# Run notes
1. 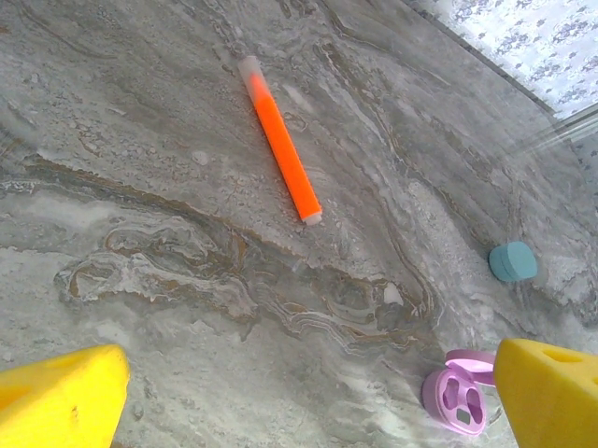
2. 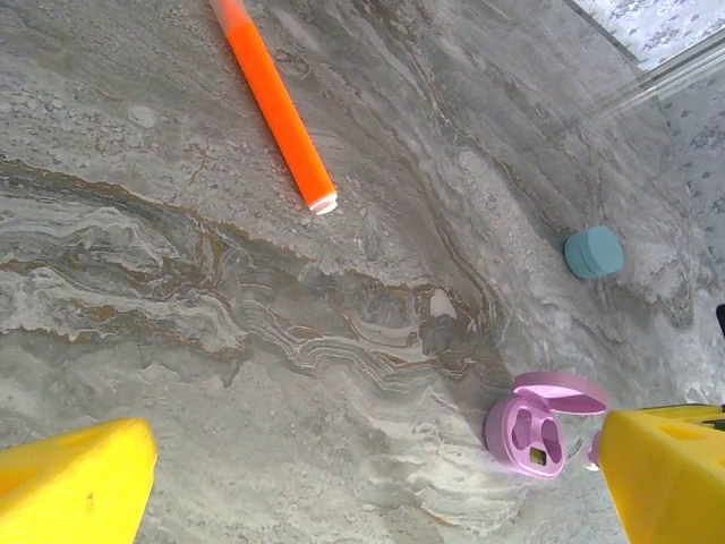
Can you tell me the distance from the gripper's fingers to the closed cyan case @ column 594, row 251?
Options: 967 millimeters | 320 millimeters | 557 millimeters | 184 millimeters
320 millimeters
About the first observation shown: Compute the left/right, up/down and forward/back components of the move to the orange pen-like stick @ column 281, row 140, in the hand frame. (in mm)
19 millimeters to the left / 12 millimeters up / 196 millimeters forward.
